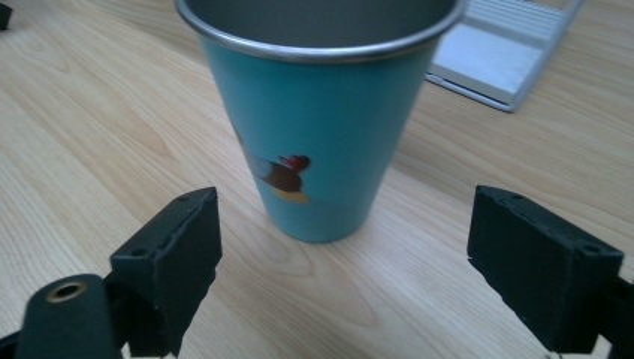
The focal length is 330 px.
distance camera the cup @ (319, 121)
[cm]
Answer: 9.3
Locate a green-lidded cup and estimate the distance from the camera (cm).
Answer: not in the image
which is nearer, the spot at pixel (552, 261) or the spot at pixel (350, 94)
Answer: spot at pixel (552, 261)
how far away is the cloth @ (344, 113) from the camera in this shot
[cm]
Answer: can't see any cloth
